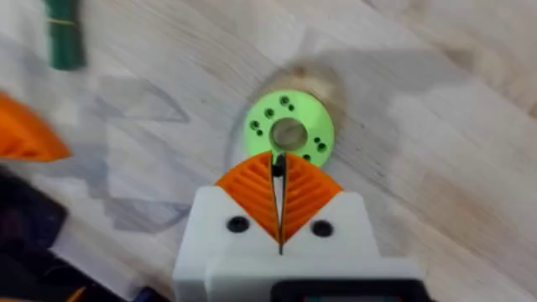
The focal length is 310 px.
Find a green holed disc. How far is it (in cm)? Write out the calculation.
Pixel: (287, 132)
Edges: (245, 119), (333, 131)
Size in the image = √((333 − 245)² + (131 − 119)²) = 89 px
Physical size ≈ 8.7 cm
Distance from the camera = focal length × physical size ÷ size in the image = 310 × 8.7 ÷ 89 = 30.3 cm
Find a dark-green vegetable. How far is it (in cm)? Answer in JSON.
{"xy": [64, 38], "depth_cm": 30.6}
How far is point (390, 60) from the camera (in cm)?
29.3
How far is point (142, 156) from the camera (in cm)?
35.0
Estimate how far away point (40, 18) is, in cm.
32.3
